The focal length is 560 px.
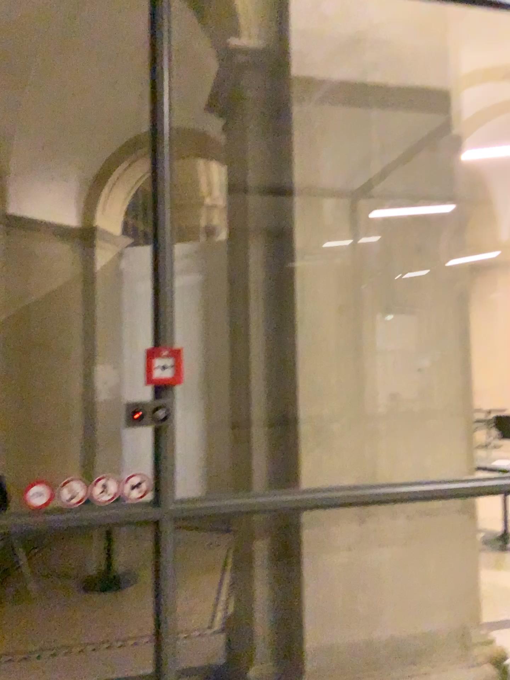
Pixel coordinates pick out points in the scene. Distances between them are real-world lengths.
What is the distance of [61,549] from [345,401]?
329 cm

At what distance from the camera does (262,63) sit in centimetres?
277

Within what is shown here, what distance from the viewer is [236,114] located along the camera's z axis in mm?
2887

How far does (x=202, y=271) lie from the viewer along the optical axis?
7.07ft

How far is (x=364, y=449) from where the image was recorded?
105 inches

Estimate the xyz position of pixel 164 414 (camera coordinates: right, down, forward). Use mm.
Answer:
(-310, 284, 1961)

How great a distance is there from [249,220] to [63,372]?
4.08ft

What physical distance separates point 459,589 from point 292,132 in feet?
7.85

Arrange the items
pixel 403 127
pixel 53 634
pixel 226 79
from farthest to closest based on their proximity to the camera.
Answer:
pixel 53 634 → pixel 226 79 → pixel 403 127

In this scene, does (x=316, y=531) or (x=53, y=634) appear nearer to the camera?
(x=316, y=531)

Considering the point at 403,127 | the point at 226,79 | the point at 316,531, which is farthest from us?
the point at 226,79

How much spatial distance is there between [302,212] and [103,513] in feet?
5.16

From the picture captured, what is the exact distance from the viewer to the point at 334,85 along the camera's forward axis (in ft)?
8.94

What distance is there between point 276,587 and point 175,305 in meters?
1.49

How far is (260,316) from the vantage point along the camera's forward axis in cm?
275

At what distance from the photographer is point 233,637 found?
9.54 feet

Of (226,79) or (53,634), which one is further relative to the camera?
(53,634)

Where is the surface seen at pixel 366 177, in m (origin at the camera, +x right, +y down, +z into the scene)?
(0.55, -0.75, 2.75)

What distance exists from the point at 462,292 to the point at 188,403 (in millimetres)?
1661

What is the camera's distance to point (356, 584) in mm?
2609

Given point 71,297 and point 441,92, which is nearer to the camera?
point 71,297

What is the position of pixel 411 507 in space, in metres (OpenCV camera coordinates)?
(0.75, 0.83, 2.68)

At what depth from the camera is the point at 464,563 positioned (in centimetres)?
287
